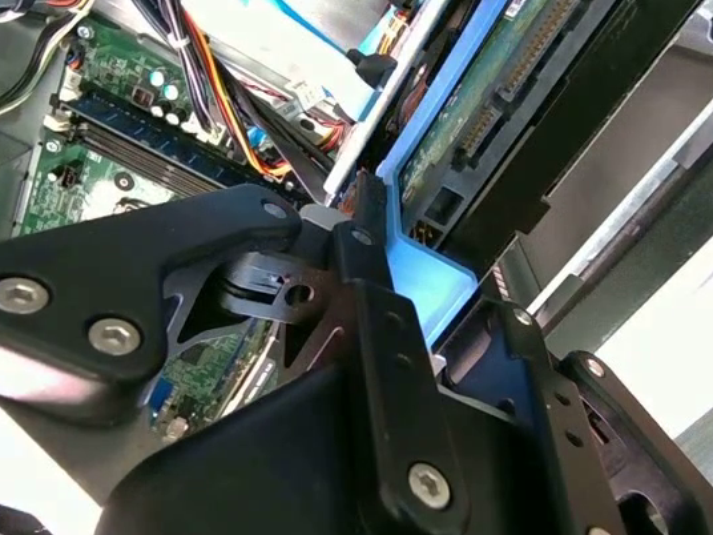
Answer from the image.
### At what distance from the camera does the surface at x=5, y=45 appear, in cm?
29.6

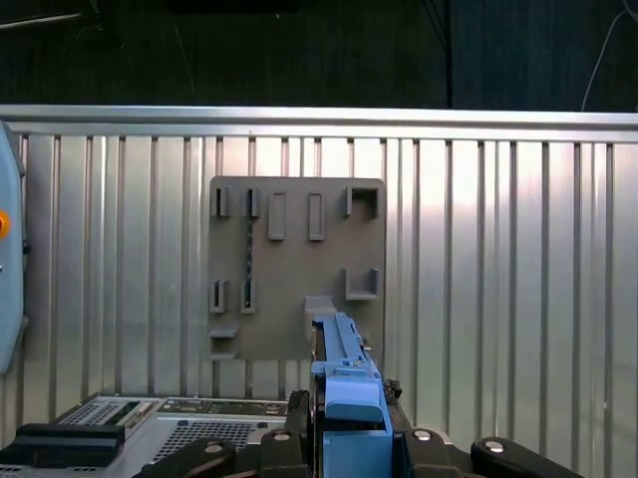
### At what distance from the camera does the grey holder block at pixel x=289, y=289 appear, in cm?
46.6

